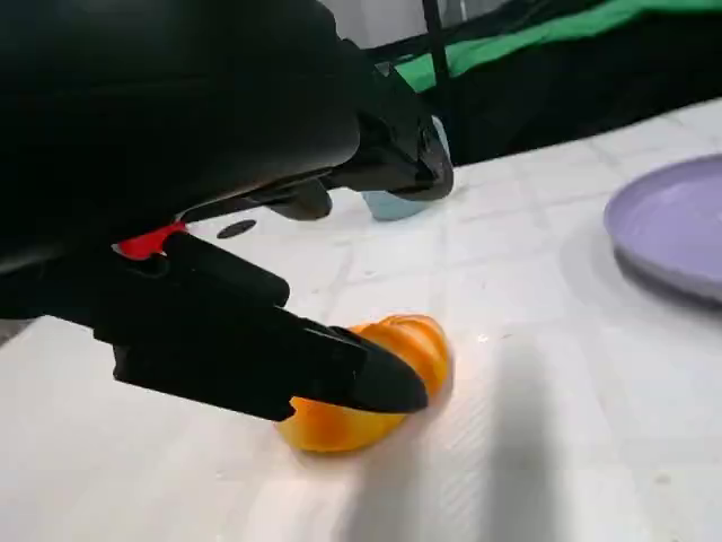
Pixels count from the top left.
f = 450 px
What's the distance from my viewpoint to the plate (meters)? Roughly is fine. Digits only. 0.32
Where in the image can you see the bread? (420, 346)
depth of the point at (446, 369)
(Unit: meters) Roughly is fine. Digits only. 0.25
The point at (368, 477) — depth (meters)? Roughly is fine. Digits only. 0.21
